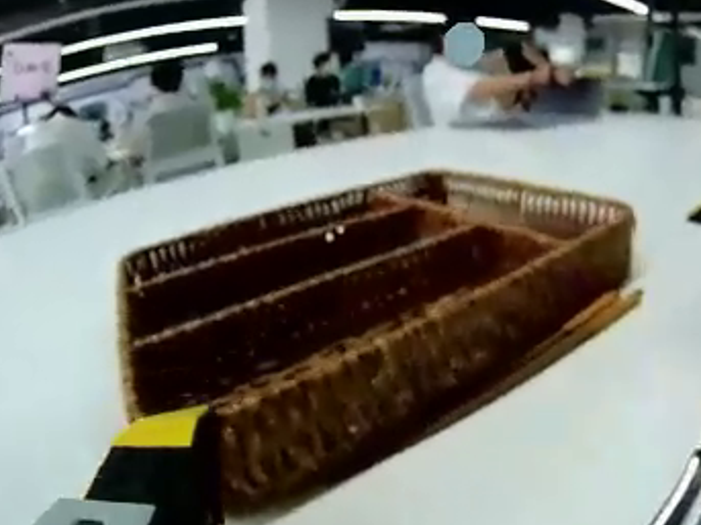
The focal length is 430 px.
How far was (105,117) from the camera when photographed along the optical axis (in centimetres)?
398.5

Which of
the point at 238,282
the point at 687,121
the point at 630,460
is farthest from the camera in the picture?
the point at 687,121

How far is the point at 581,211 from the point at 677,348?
16.3cm

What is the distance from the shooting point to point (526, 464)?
0.523 ft

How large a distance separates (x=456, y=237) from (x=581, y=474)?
18.8 centimetres

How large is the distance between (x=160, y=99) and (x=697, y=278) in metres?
2.453

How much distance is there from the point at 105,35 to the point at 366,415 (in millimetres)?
5298

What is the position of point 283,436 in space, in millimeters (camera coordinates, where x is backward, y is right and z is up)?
(-160, -29, -68)

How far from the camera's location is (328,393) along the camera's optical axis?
0.167m

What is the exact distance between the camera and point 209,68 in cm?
434.3

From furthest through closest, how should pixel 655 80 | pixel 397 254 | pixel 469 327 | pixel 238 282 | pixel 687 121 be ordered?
pixel 655 80 → pixel 687 121 → pixel 238 282 → pixel 397 254 → pixel 469 327

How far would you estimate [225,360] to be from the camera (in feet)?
0.760

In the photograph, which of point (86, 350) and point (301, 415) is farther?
point (86, 350)

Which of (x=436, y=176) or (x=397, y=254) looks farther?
(x=436, y=176)

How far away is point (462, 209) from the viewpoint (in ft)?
1.508

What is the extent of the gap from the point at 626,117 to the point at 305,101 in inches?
112.90

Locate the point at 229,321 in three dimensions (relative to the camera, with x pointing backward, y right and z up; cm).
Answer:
(-23.0, -6.7, -3.2)

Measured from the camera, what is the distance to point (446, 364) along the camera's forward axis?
0.198 m

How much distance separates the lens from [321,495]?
166mm

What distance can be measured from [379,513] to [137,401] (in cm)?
10.9

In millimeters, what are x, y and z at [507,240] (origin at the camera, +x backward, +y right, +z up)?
(-288, 110, 15)

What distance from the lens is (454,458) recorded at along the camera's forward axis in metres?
0.172

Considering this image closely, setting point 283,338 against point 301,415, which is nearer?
point 301,415
